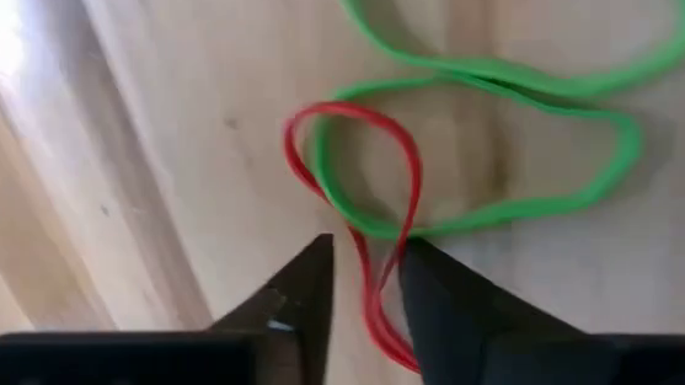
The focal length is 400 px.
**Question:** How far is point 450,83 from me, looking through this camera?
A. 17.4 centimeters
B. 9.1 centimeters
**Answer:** B

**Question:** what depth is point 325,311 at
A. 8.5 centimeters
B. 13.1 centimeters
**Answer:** A

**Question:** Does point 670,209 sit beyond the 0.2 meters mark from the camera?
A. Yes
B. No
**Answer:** B

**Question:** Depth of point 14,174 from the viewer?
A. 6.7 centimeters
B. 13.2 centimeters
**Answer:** B

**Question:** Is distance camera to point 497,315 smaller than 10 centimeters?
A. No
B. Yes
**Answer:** B

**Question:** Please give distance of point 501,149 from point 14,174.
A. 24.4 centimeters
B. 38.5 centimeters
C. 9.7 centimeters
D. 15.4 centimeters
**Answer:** D

